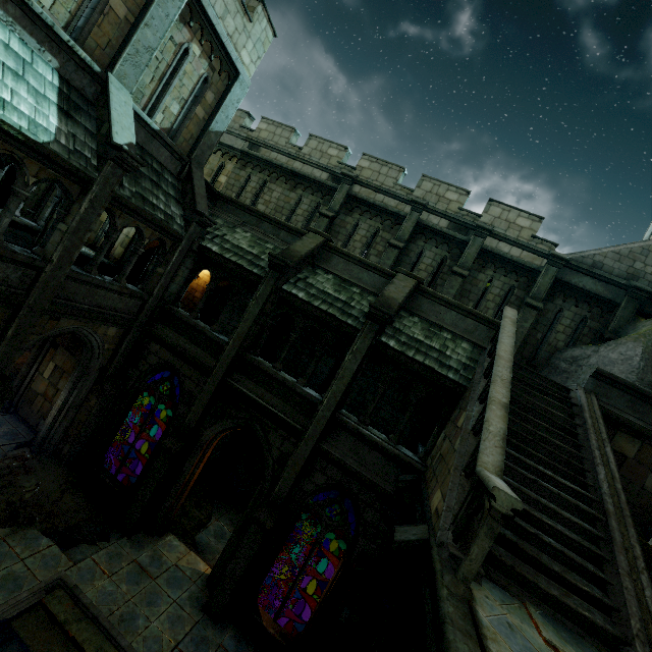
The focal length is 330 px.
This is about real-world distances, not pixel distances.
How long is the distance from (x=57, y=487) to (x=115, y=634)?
464 cm

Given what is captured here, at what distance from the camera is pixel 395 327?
9.88 meters

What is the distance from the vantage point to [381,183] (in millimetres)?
14750

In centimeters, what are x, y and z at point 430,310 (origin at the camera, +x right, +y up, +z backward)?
(336, 51, -1050)

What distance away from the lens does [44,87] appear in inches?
270

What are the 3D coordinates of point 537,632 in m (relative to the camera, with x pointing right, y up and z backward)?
(2.57, -3.72, -3.96)

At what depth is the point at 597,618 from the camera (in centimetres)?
453

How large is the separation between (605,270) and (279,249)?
40.2 ft

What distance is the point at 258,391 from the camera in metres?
10.1

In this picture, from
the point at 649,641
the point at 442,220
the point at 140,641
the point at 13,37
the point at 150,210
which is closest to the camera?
the point at 649,641

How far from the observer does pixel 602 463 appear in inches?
272

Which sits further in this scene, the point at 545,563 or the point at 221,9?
the point at 221,9

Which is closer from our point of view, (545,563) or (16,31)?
(545,563)

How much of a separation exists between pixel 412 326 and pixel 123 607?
10356 millimetres

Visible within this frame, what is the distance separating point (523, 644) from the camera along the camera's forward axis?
11.5ft

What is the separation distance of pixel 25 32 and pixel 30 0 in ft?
1.84

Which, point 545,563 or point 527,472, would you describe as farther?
point 527,472

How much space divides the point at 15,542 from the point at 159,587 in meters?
3.64

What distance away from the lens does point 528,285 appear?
42.0 feet

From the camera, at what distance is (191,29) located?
940cm

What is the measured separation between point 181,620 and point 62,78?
13.3 m

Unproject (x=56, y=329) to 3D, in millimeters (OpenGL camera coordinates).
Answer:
(-7278, -96, -8805)

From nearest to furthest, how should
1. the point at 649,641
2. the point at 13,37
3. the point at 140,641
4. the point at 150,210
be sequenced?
the point at 649,641
the point at 13,37
the point at 140,641
the point at 150,210
